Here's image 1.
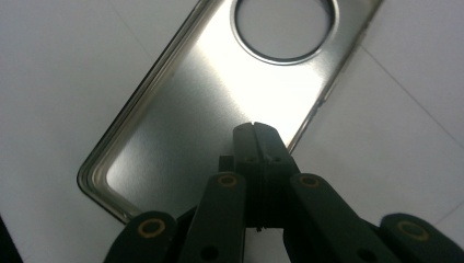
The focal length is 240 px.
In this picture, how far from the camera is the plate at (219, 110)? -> 12.3 cm
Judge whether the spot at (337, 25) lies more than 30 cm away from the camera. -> no
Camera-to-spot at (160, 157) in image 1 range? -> 12.1 cm
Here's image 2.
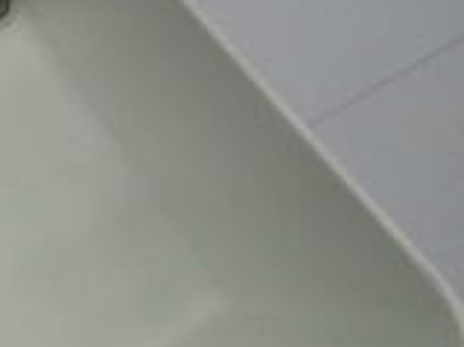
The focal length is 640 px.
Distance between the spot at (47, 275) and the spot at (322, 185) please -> 10.8 cm
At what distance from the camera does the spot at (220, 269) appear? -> 22.1 cm
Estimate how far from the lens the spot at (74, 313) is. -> 21.1 cm
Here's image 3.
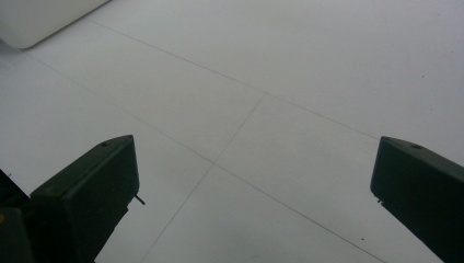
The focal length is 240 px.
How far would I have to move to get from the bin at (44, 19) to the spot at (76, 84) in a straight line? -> 11.9 cm
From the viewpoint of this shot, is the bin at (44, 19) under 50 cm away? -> yes
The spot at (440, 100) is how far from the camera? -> 22.3 cm
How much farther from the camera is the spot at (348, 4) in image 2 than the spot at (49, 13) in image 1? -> 19.9 cm
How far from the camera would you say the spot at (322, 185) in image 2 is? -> 15.9 cm
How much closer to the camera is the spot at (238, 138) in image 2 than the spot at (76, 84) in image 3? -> 9.4 cm
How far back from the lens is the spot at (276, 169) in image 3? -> 20.0 cm
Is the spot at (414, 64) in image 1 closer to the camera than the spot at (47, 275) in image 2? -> yes
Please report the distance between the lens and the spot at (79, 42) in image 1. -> 13.5 cm
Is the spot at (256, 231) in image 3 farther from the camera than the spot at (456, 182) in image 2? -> no
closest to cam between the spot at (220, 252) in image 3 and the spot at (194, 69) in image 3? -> the spot at (220, 252) in image 3
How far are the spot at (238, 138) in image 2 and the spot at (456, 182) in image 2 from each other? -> 14.5 cm
